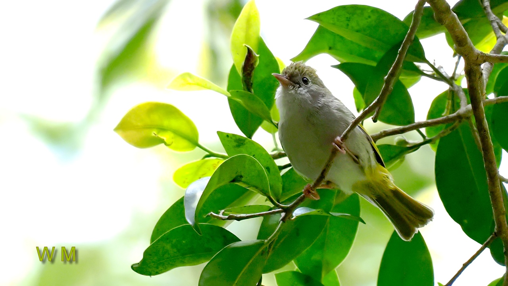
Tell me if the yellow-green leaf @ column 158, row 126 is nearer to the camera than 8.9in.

No

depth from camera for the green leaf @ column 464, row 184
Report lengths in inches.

11.7

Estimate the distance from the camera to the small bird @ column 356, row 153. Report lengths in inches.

12.8

